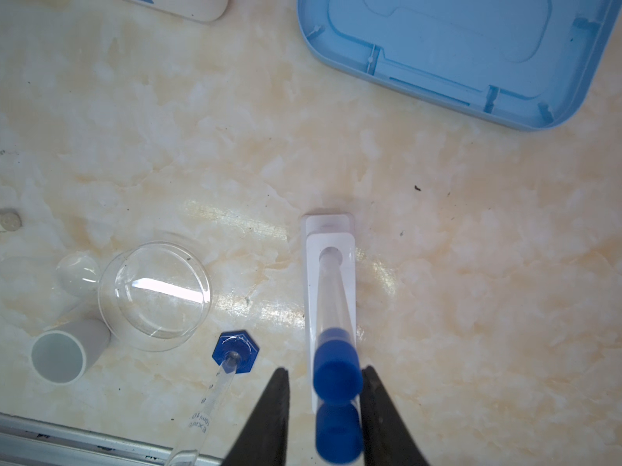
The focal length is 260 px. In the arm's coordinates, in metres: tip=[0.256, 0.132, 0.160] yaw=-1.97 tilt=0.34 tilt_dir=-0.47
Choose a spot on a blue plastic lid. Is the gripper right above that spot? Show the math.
Blue plastic lid: pixel (338, 379)
Where the gripper would land: (319, 383)
Gap right in the image ≈ 0.005 m
Gap up in the image ≈ 0.013 m
Image right, in the arm's axes = (cos(yaw), sin(yaw)) = (cos(-1.97), sin(-1.97)) = (-0.389, -0.921)
Image up, in the arm's axes = (-sin(yaw), cos(yaw)) = (0.921, -0.389)
Move = gap right * image right + gap up * image up = 0.005 * (-0.389, -0.921) + 0.013 * (0.921, -0.389) = (0.010, -0.010) m
Target = tip + move = (0.256, 0.132) + (0.010, -0.010) = (0.266, 0.122) m
Length of the move = sqrt(0.010^2 + (-0.010)^2) = 0.014 m
Lined up (within 0.02 m)? 0.014 < 0.02, so yes
